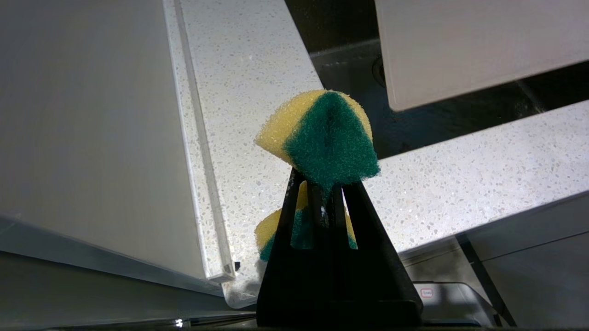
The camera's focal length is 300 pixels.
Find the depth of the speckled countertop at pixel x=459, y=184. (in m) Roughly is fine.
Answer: Depth: 0.31 metres.
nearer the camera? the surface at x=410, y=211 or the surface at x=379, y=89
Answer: The surface at x=410, y=211 is closer to the camera.
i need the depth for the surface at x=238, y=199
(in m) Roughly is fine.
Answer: Depth: 0.32 metres.
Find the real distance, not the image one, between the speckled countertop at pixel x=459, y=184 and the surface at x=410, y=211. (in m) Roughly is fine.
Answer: About 0.06 metres, straight-line.
